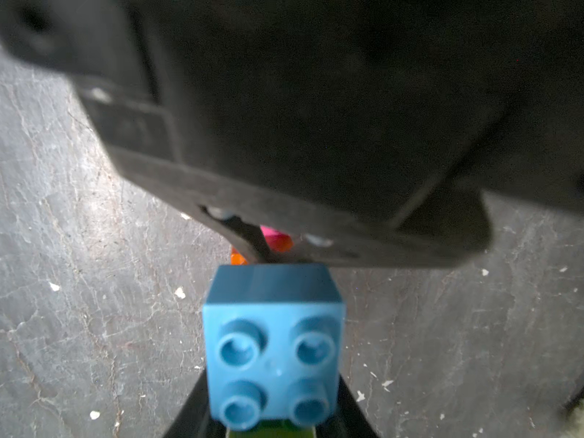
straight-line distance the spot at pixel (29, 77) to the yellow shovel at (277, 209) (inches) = No yellow shovel in view
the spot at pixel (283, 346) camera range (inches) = 2.4
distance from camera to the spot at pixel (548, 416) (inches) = 10.3
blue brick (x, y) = (272, 349)
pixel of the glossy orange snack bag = Not in the image
